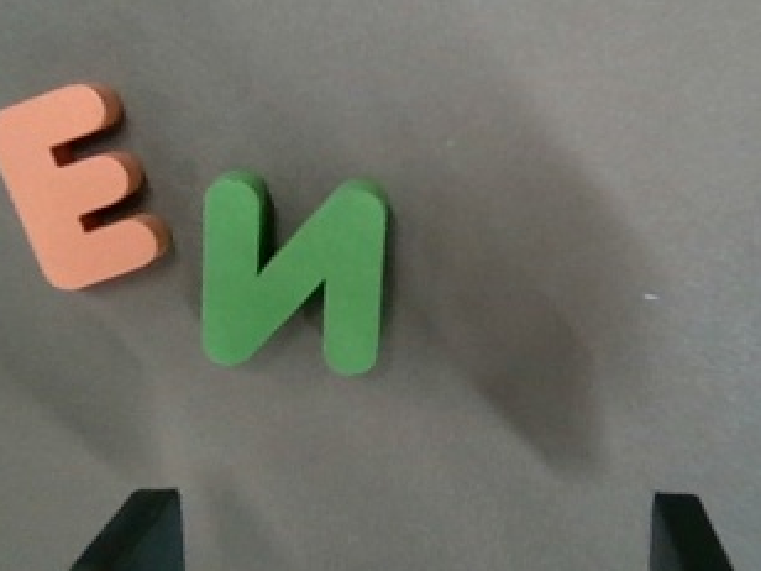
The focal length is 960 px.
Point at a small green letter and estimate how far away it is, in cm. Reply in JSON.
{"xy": [337, 250], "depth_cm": 15.7}
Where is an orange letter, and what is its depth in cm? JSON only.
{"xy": [58, 189], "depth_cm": 15.6}
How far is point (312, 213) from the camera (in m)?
0.164
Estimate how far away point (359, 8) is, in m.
0.157
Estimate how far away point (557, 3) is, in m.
0.157
